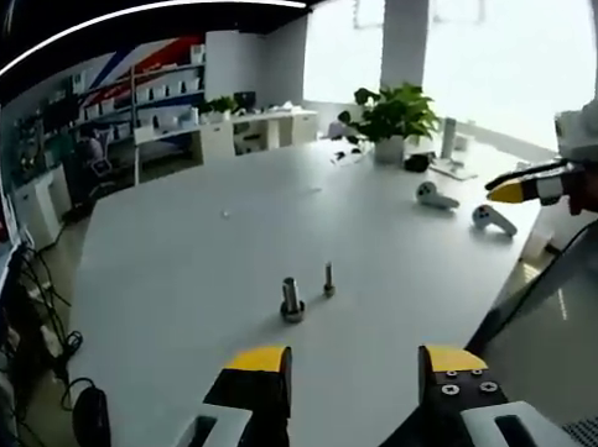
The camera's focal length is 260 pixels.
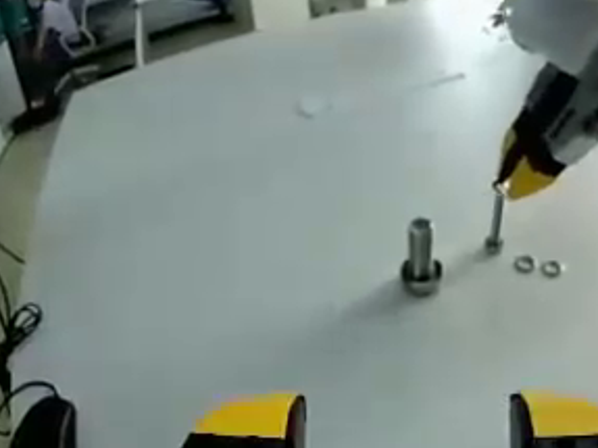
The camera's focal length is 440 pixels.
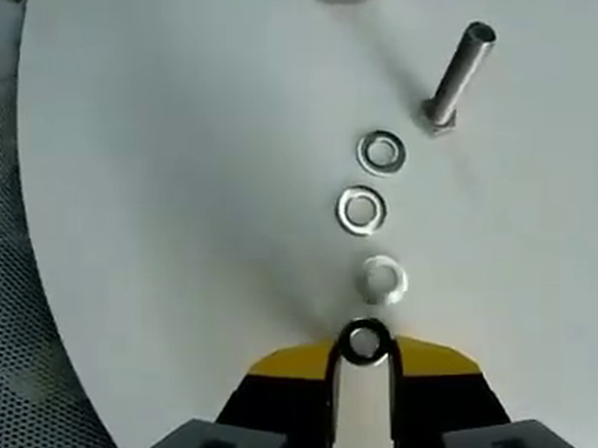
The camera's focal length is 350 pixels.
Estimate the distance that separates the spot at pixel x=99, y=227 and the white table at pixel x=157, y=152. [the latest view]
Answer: 0.046 m
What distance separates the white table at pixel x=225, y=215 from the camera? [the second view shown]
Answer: 0.496 m
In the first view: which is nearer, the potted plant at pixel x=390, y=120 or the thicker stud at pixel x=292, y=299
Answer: the thicker stud
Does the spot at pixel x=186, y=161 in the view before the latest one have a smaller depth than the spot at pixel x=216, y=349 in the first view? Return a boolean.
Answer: false
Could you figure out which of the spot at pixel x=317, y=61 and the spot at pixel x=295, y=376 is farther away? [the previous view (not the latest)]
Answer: the spot at pixel x=317, y=61
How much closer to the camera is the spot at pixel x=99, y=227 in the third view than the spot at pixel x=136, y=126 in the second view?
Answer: 0.608 m
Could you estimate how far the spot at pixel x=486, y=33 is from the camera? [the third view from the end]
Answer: 1.478 m
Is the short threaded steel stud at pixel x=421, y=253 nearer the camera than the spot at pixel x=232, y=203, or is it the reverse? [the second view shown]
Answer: the short threaded steel stud at pixel x=421, y=253
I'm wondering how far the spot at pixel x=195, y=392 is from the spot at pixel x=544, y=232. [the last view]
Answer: 0.163 m
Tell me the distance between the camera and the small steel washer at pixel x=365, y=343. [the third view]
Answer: 0.127 m
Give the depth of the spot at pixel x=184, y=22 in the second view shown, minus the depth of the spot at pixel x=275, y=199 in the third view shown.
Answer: 4.647 m
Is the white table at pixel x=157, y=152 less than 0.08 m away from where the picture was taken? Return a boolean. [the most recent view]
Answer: false
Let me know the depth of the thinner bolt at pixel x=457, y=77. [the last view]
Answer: 0.099 m
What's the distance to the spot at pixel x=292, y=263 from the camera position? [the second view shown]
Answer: 0.418 m
